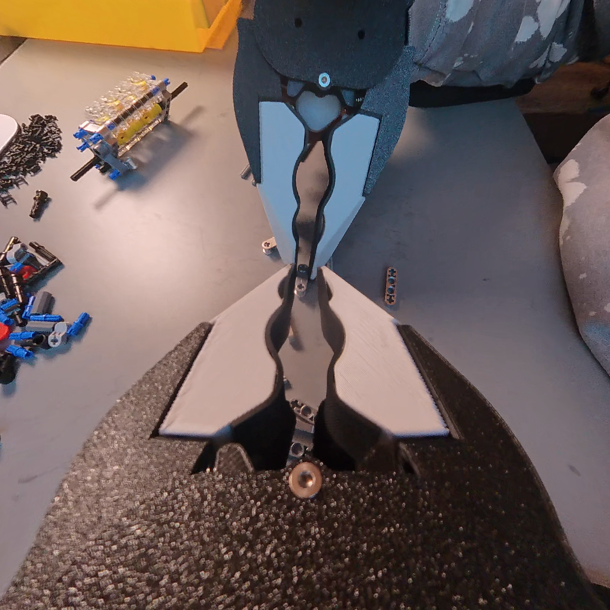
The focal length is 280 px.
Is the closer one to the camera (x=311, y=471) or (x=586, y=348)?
(x=311, y=471)

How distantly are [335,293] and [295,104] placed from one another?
0.126 m

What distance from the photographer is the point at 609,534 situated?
5.56 inches

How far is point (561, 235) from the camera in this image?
21.2 cm

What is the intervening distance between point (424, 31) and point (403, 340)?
0.262 meters

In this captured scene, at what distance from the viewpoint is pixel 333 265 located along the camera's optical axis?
0.212 metres

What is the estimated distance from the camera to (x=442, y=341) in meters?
0.186

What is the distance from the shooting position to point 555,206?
0.239 metres

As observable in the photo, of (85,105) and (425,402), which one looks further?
(85,105)

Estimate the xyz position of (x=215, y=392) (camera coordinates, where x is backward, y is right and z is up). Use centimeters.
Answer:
(-7.4, -2.3, -2.2)

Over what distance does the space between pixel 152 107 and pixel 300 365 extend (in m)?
0.262

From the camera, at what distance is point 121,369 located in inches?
7.00

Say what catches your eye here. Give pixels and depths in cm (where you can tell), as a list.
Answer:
- yellow bin [100,5]: 30.7 cm
- small beam [300,285]
- clear-and-yellow assembly [126,133]

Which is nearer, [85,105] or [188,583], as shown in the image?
[188,583]

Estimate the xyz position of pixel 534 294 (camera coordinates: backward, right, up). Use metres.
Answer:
(-0.201, 0.166, 0.007)

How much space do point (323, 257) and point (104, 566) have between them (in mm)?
170

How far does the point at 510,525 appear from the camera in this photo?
5.0cm

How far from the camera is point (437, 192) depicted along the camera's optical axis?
0.246 metres
